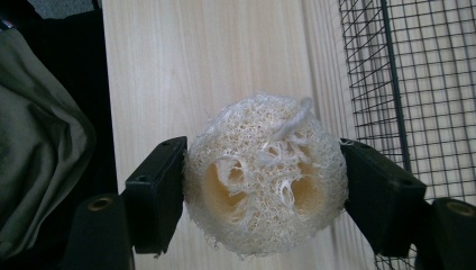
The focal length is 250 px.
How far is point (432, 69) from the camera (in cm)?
24.2
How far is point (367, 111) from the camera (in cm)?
24.3
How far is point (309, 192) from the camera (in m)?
0.077
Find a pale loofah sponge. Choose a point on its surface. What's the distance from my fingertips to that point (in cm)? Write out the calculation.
Where the fingertips would meet: at (256, 149), depth ~ 11.2 cm
Pale loofah sponge: at (265, 185), depth ~ 7.5 cm
Ahead = object depth - fingertip depth = 7.5 - 11.2 = -3.7 cm
Right of the fingertips ~ 0.0 cm
Down from the fingertips ~ 0.9 cm
Distance = sqrt(ahead**2 + right**2 + down**2) = sqrt((-3.7)**2 + 0.0**2 + 0.9**2) = 3.8 cm
